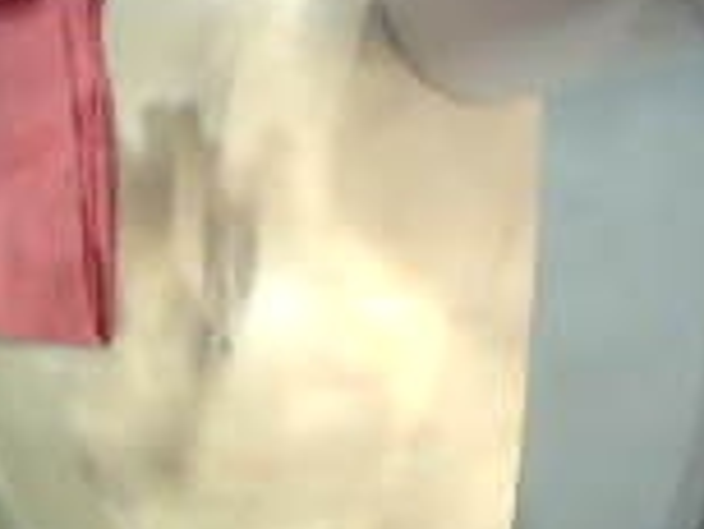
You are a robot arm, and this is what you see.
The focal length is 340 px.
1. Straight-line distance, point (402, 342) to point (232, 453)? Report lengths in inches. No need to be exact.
6 in
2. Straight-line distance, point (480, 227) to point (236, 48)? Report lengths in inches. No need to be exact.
9 in
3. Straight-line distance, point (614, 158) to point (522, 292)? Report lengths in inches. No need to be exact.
21 in
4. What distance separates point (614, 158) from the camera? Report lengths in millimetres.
562 mm
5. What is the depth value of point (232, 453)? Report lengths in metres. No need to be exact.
0.23 m
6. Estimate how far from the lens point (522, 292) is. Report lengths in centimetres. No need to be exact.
29 cm
